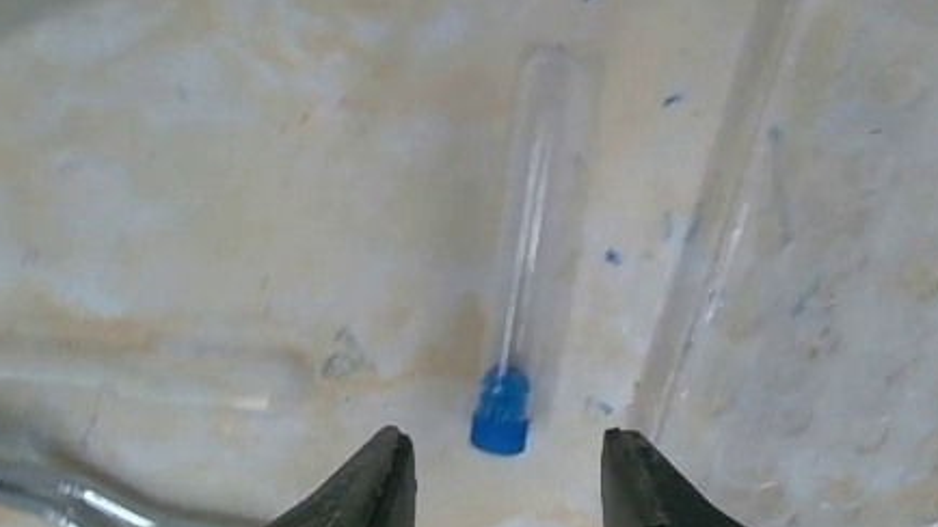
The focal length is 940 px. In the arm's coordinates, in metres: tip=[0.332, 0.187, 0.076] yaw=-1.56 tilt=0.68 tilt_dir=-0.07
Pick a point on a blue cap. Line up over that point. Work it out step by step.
Blue cap: pixel (500, 415)
Going straight down, the gripper lands at: (500, 354)
Error right in the image ~ 0.000 m
Error up in the image ~ -0.011 m
Image right, in the arm's axes = (cos(yaw), sin(yaw)) = (cos(-1.56), sin(-1.56)) = (0.011, -1.000)
Image up, in the arm's axes = (-sin(yaw), cos(yaw)) = (1.000, 0.011)
Move = error right * image right + error up * image up = 0.000 * (0.011, -1.000) + (-0.011) * (1.000, 0.011) = (-0.011, 0.000) m
New position = tip + move = (0.332, 0.187) + (-0.011, 0.000) = (0.321, 0.187) m
Distance to move = sqrt((-0.011)**2 + 0.000**2) = 0.011 m
Already lined up (within 0.02 m)? 0.011 < 0.02, so yes
